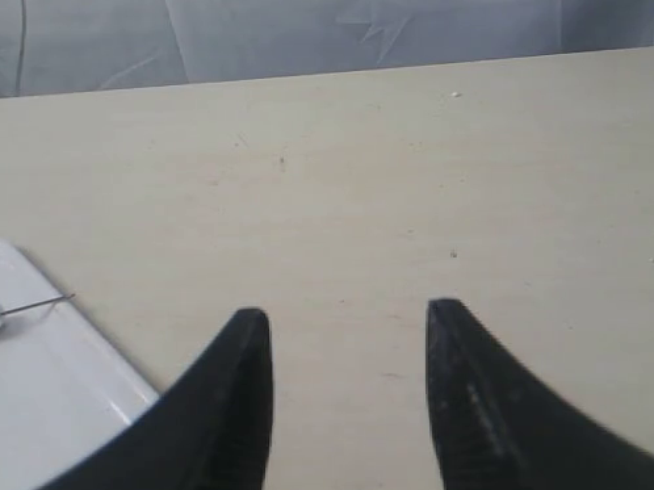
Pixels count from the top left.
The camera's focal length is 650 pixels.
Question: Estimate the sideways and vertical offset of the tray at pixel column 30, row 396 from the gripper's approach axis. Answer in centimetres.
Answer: 16.7 centimetres left; 15.9 centimetres down.

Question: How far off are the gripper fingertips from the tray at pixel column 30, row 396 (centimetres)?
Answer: About 29.8 centimetres.

